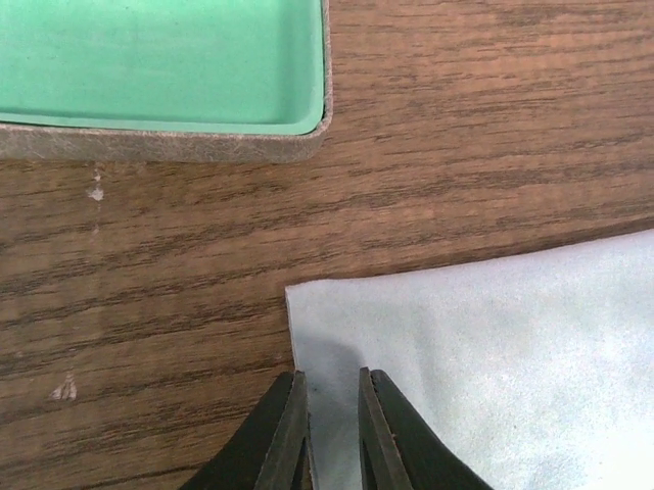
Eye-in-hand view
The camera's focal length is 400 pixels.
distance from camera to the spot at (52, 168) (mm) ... 100
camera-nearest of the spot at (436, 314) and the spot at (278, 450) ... spot at (278, 450)
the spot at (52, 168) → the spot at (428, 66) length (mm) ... 109
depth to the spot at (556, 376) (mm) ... 106
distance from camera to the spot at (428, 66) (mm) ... 122
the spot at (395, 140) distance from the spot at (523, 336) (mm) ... 64
